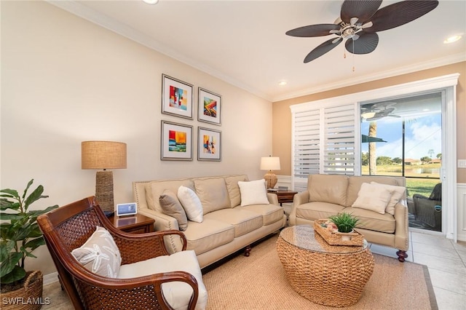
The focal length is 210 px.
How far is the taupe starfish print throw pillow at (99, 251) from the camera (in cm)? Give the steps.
Edge pixels: (85, 242), (118, 275)
True size ≈ 26.4 cm
Size in pixels = sqrt((118 - 85)^2 + (275 - 242)^2) = 47 px
Distance = focal length * true size / size in pixels = 210 * 26.4 / 47 = 118.0 cm
